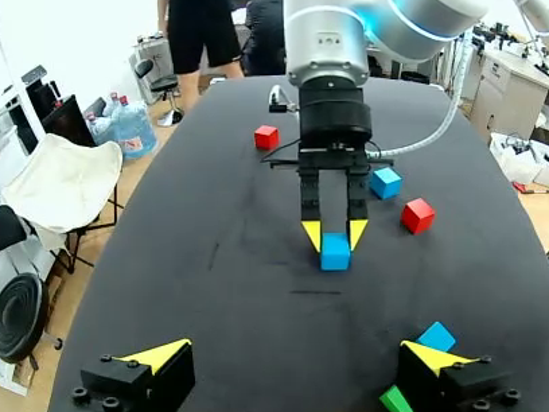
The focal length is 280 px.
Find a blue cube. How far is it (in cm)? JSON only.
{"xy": [337, 245], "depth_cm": 31.0}
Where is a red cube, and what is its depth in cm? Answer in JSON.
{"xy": [417, 216], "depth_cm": 33.2}
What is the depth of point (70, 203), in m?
1.002
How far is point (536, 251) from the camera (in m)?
0.323
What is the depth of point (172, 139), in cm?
52.9
